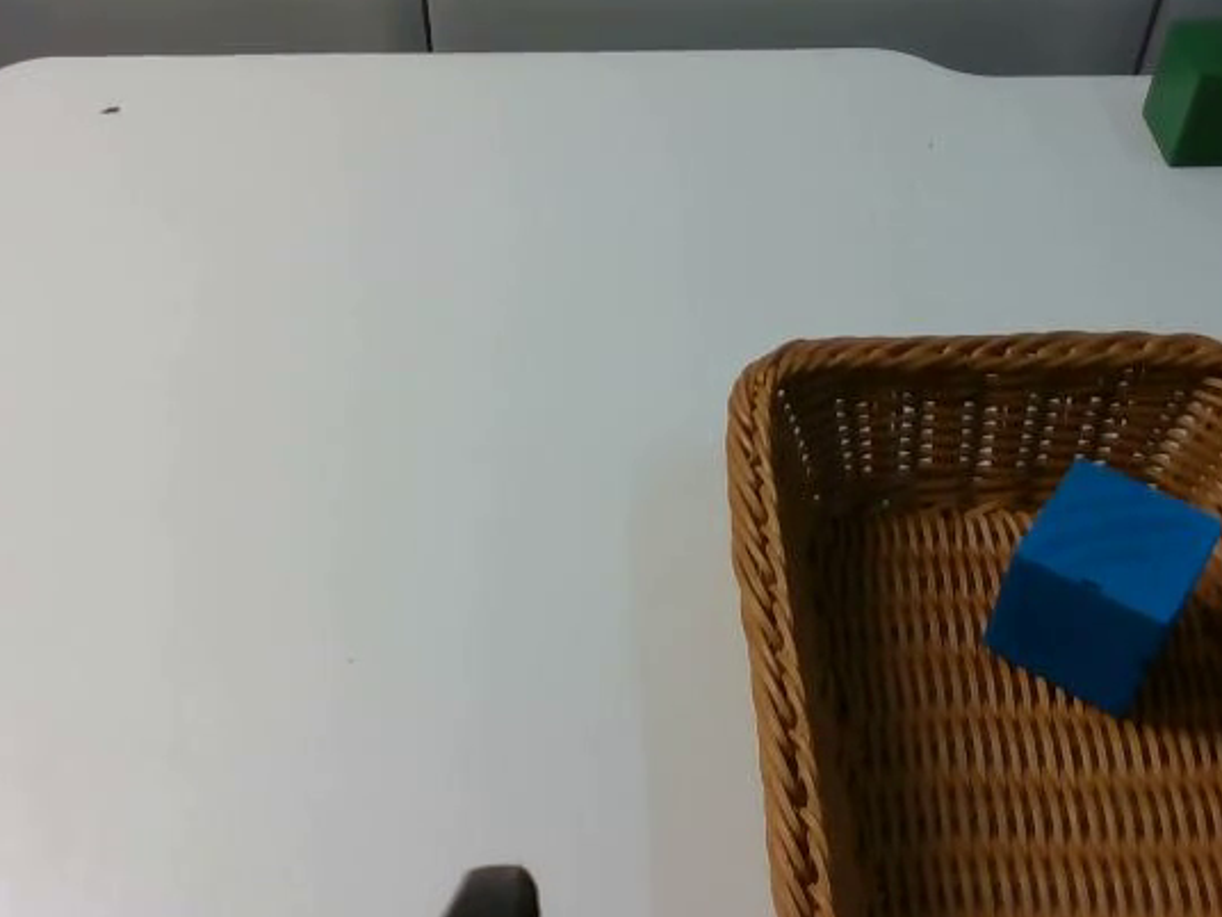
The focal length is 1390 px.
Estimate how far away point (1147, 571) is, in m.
0.432
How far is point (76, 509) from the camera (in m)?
0.544
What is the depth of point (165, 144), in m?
0.711
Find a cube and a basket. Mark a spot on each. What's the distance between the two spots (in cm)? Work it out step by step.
Cube: pixel (1102, 580), depth ≈ 43.0 cm
Basket: pixel (771, 651), depth ≈ 41.5 cm
Difference in the image plane ≈ 10.5 cm
Depth difference = 43.0 − 41.5 = 1.5 cm
Straight-line distance = √(difference in the image plane² + depth difference²) = √(10.5² + 1.5²) = 10.6 cm
